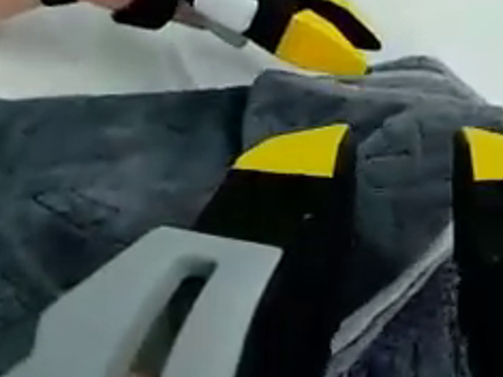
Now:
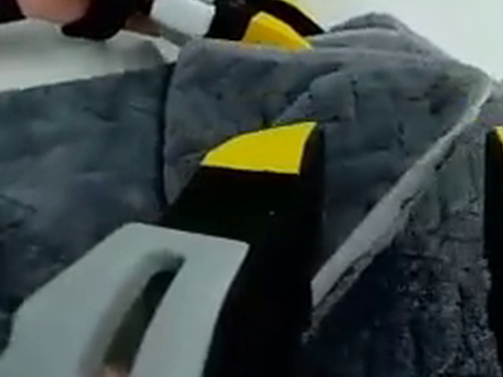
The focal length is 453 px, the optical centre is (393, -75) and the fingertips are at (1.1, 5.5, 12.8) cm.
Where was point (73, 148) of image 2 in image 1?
[150, 158]
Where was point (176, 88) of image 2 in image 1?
[253, 113]
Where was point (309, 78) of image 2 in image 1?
[379, 116]
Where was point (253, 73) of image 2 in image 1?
[324, 106]
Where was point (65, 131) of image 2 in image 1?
[139, 139]
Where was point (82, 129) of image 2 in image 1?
[156, 139]
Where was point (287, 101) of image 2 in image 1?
[356, 132]
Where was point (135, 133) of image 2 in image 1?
[209, 149]
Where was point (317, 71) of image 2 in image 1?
[386, 110]
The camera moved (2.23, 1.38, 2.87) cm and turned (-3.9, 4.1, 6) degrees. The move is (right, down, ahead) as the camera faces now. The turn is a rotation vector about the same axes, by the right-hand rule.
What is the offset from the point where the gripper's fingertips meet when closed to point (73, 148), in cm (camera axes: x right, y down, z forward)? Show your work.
Same point in image 1: (150, 158)
Lens distortion: too large to triangulate
Depth ~ 14.1 cm
Right of the camera ~ -13.8 cm
Down from the camera ~ 9.6 cm
Offset = (right, down, depth) - fingertips = (-13.8, 9.6, 14.1) - (1.1, 5.5, 12.8) = (-14.9, 4.1, 1.3) cm
Between the fingers? no
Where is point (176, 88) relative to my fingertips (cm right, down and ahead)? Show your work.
Same point in image 1: (253, 113)
Lens distortion: too large to triangulate
Depth ~ 18.0 cm
Right of the camera ~ -9.9 cm
Down from the camera ~ 7.4 cm
Offset = (right, down, depth) - fingertips = (-9.9, 7.4, 18.0) - (1.1, 5.5, 12.8) = (-11.0, 1.9, 5.2) cm
Between the fingers? no
